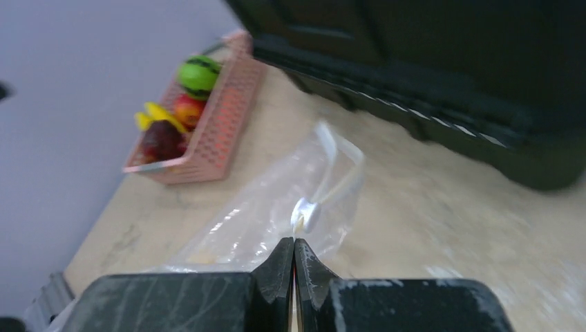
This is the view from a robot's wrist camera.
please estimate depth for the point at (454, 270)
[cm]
Approx. 25.5cm
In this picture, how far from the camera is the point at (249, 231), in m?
Approx. 0.413m
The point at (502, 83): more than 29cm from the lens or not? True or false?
False
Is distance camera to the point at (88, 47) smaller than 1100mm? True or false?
True
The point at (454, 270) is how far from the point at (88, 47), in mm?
Approx. 833mm
